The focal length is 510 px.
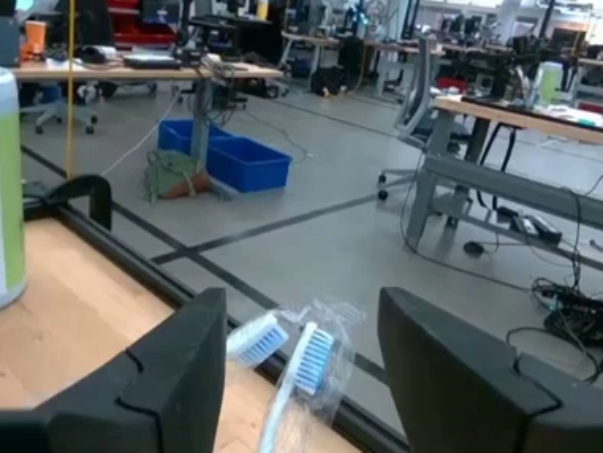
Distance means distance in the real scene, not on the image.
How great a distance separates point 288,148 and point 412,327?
413.5 centimetres

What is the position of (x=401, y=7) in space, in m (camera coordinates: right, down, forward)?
(1.005, -2.249, 5.317)

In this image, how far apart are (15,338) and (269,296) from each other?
1705 millimetres

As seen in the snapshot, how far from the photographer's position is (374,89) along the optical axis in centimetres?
583.7

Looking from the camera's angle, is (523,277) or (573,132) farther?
(523,277)

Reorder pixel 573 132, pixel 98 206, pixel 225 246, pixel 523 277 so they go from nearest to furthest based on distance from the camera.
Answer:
1. pixel 98 206
2. pixel 573 132
3. pixel 225 246
4. pixel 523 277

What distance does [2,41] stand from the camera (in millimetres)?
1833

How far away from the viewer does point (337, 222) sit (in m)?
2.952

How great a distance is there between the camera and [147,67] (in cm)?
233.8

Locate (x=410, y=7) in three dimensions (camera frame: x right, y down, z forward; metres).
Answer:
(1.068, -2.180, 5.163)

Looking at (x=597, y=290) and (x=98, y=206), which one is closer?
(x=98, y=206)

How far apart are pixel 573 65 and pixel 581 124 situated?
699mm

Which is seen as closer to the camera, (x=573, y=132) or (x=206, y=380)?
(x=206, y=380)

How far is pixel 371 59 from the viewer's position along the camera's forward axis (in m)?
5.640

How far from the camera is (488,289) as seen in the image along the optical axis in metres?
2.528

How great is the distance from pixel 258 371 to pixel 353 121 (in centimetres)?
502.0

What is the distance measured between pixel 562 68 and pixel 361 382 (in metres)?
1.833

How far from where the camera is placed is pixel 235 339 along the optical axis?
0.253 metres

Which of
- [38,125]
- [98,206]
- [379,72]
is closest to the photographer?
[98,206]

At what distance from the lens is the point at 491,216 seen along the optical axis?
286.8 centimetres

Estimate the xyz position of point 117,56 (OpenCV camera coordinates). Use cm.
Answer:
(-85.9, -79.4, 230.0)

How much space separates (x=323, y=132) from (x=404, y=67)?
5.297 ft

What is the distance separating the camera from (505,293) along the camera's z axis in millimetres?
2526
